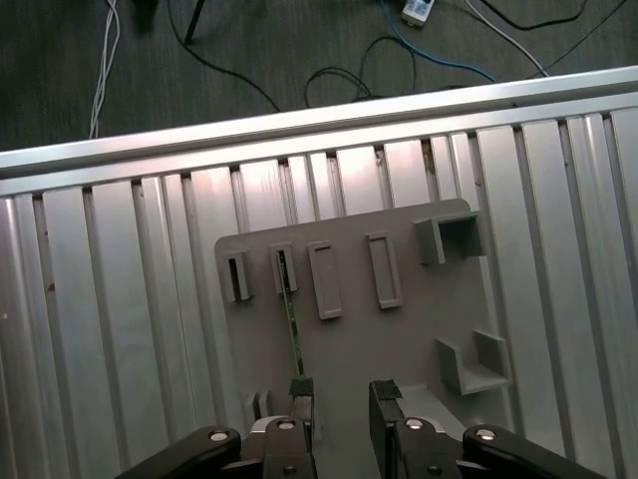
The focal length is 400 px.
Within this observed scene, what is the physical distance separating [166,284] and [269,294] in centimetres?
8.3

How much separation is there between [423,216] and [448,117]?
90mm

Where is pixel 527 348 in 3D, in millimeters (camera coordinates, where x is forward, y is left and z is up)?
(323, -174, -85)

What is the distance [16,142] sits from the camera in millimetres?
1151

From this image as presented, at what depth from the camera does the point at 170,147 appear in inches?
12.59

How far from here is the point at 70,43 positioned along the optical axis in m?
1.167

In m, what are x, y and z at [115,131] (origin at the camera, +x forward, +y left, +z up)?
(1.152, 0.594, 0.335)

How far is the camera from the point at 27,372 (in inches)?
12.16

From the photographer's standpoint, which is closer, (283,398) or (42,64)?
(283,398)

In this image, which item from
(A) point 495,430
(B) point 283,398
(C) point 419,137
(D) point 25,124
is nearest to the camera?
(A) point 495,430

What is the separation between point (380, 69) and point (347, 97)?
0.134m

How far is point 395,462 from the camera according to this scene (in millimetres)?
110

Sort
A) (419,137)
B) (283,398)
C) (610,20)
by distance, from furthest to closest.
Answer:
(610,20), (419,137), (283,398)

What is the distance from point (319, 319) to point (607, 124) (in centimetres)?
30.0

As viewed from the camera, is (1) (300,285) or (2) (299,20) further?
(2) (299,20)

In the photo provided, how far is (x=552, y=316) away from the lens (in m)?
0.326

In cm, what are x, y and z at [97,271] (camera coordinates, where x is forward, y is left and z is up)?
(31.6, 17.7, -2.1)

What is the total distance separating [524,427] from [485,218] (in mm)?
175

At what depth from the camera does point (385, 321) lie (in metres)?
0.313

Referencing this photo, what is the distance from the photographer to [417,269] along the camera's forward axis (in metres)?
0.316

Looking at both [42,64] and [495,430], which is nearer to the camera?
[495,430]

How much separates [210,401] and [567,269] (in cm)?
31.3

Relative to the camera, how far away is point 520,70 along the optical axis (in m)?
1.213
